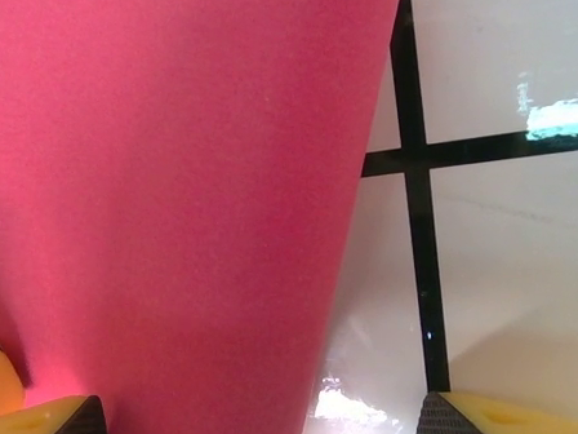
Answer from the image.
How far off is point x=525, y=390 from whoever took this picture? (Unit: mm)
It's about 89 millimeters away.
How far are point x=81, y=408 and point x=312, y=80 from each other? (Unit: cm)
About 6.4 centimeters, straight-line.
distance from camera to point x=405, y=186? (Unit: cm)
It's about 8.6 centimeters away.
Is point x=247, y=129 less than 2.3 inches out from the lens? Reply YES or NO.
NO.
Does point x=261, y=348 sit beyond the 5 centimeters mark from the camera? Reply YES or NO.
YES.
